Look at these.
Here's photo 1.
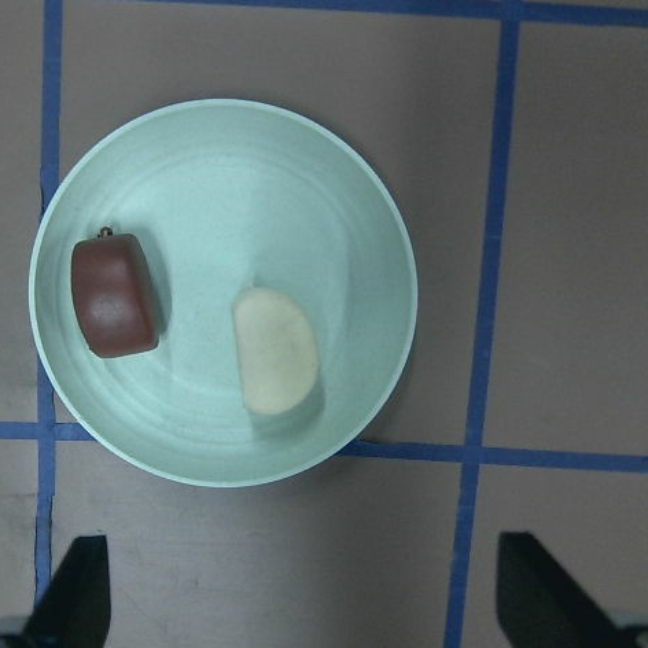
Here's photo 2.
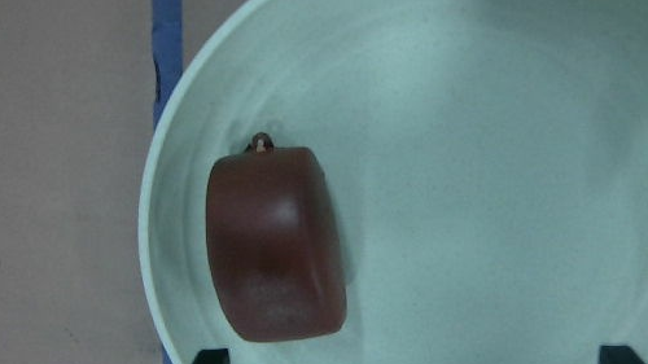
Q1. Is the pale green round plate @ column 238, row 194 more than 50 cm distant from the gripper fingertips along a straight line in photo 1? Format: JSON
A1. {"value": false}

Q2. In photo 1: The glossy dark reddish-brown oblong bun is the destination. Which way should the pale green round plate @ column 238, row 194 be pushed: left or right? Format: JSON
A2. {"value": "left"}

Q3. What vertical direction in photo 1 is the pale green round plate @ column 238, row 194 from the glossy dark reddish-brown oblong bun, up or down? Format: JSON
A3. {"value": "up"}

